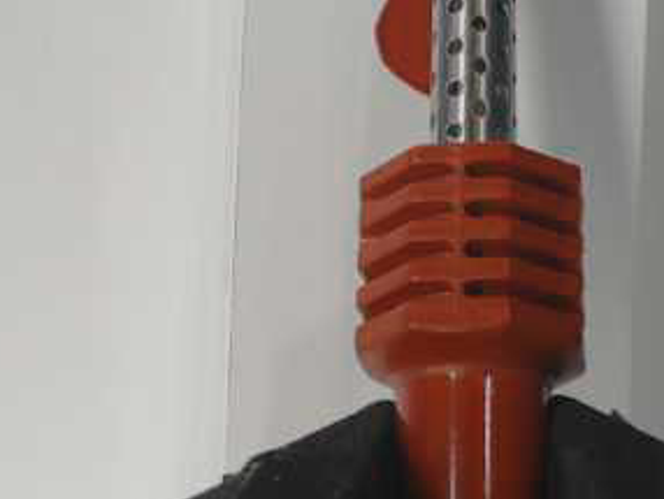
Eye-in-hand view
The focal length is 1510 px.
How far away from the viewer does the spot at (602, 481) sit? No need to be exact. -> 12 cm
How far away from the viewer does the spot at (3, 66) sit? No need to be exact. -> 22 cm
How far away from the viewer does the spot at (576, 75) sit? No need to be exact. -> 21 cm
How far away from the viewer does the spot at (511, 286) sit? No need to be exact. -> 15 cm
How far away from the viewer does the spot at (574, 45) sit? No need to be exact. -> 21 cm
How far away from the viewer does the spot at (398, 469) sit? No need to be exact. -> 15 cm
